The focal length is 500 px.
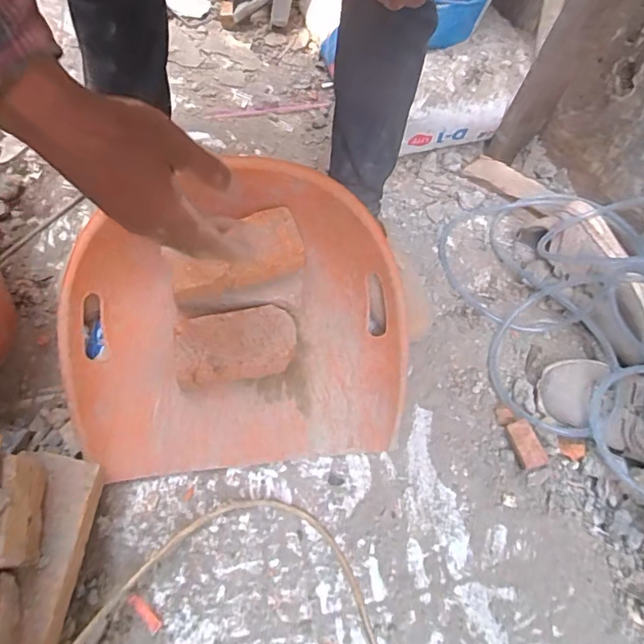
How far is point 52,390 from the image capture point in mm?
653

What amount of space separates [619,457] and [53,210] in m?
0.907

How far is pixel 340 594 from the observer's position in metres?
0.607

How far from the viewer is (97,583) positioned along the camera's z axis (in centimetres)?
57.2

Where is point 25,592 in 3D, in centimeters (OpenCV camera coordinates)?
(-27.5, 24.4, 48.2)

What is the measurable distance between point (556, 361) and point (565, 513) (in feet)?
0.670

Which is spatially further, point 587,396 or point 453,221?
point 453,221

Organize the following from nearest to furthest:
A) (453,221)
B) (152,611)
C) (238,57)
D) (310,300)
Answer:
(152,611) → (310,300) → (453,221) → (238,57)

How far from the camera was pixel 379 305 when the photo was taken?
2.360 feet

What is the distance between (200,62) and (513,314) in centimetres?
77.7

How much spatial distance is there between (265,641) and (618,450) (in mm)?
498

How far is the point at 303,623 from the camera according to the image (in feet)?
1.940

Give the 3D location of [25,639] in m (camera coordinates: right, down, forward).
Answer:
(-0.264, 0.276, 0.469)

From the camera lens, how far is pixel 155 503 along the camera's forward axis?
2.034ft

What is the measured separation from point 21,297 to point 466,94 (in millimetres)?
804

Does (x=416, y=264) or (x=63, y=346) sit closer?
(x=63, y=346)

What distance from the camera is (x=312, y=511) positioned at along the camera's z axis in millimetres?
639

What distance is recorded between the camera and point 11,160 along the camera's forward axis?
820 millimetres

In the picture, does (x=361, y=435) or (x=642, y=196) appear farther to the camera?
(x=642, y=196)

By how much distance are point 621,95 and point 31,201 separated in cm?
99.3

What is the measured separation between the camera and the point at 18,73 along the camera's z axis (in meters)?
0.243

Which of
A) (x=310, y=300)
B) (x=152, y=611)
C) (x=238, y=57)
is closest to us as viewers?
(x=152, y=611)

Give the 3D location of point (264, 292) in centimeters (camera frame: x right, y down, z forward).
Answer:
(-8.1, -4.5, 68.2)
